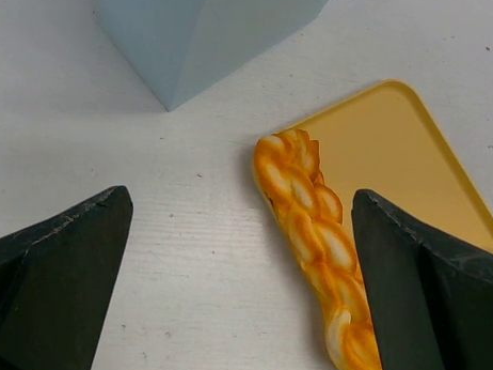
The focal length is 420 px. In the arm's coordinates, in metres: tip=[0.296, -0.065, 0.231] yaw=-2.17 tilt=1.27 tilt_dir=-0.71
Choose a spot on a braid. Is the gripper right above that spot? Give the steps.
Braid: pixel (318, 243)
Spot straight below the gripper: (160, 260)
Gap right in the image ~ 0.124 m
Gap up in the image ~ 0.015 m
Image right, in the arm's axes = (cos(yaw), sin(yaw)) = (cos(-2.17), sin(-2.17)) = (-0.564, -0.826)
Image up, in the arm's axes = (-sin(yaw), cos(yaw)) = (0.826, -0.564)
Move = gap right * image right + gap up * image up = 0.124 * (-0.564, -0.826) + 0.015 * (0.826, -0.564) = (-0.058, -0.111) m
New position = tip + move = (0.296, -0.065) + (-0.058, -0.111) = (0.238, -0.176) m
Length of the move = sqrt((-0.058)**2 + (-0.111)**2) = 0.125 m
Lined up (within 0.02 m)? 0.125 >= 0.02, so no
